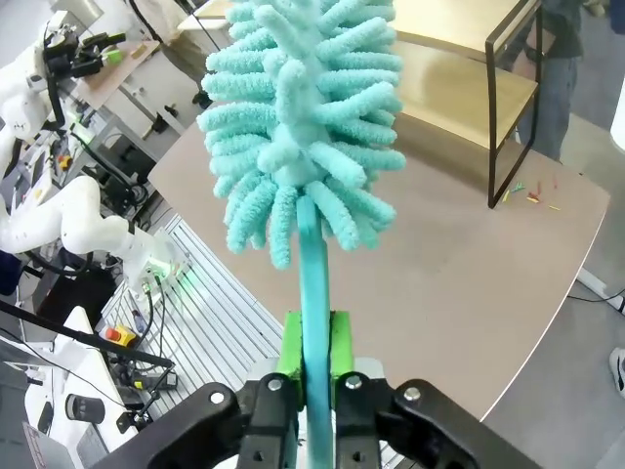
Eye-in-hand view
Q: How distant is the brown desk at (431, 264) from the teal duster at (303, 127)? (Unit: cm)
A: 56.1 cm
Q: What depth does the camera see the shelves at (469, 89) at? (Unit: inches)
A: 21.5 in
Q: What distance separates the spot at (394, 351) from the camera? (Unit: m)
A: 0.577 m
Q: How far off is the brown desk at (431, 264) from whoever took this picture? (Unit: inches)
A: 24.2 in
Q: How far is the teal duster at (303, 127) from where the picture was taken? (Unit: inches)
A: 4.1 in
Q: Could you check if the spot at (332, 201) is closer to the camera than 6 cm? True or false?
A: false
